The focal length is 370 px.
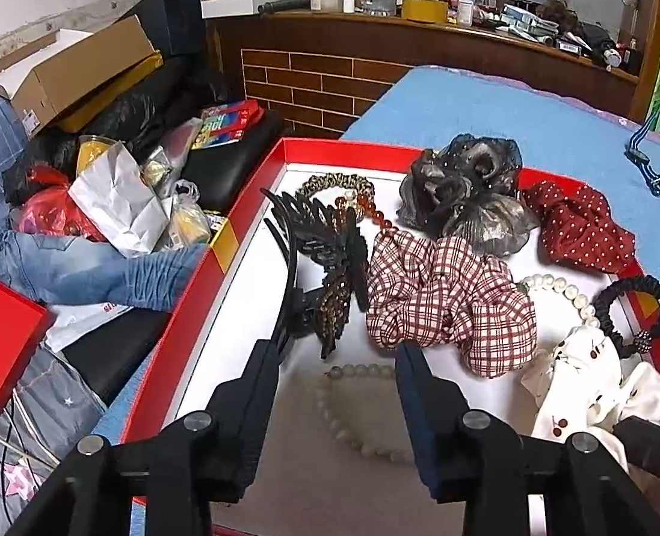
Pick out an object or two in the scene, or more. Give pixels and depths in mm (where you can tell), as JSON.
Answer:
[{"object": "white floor", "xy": [233, 328], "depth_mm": 181}, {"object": "pale grey-green bead bracelet", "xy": [342, 411]}]

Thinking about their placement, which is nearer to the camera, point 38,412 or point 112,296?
point 38,412

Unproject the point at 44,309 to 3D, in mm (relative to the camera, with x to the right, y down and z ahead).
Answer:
(-549, 85, 552)

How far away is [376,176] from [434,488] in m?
0.24

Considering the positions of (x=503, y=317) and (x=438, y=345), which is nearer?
(x=503, y=317)

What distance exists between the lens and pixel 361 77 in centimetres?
82.2

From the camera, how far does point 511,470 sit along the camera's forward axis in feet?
0.19

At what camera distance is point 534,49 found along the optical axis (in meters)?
0.60

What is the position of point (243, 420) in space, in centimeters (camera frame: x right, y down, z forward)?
(-2.1, 3.7, 8.2)

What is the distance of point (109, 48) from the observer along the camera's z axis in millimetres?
635

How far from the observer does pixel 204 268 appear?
0.18 meters

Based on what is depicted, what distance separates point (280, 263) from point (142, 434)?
12.2cm

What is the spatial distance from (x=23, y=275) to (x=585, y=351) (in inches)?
33.94

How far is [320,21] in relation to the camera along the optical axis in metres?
0.77

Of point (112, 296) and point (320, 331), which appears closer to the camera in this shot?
point (320, 331)

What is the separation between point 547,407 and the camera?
11.0 cm

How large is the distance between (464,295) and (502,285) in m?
0.02

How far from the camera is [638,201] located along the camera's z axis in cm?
29.8
